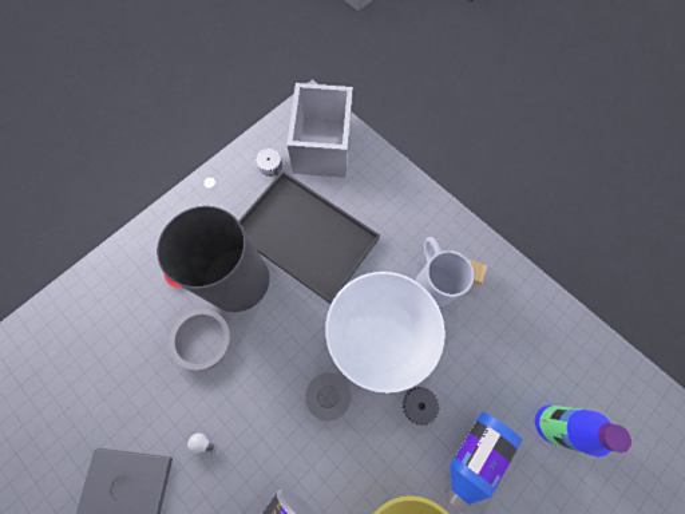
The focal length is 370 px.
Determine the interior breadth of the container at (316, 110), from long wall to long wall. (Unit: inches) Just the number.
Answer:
3.2
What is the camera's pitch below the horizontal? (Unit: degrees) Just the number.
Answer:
72
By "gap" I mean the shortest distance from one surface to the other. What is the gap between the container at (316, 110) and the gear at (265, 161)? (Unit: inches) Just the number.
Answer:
0.8
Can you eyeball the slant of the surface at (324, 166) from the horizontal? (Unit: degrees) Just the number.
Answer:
90
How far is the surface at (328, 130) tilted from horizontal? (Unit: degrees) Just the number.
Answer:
0
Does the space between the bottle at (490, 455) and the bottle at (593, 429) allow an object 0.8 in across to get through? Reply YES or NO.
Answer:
YES
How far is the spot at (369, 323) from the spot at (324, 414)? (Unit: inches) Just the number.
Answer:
6.1
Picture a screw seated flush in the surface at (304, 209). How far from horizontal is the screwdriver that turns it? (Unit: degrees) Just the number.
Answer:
90
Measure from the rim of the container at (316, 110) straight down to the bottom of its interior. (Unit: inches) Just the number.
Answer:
3.2
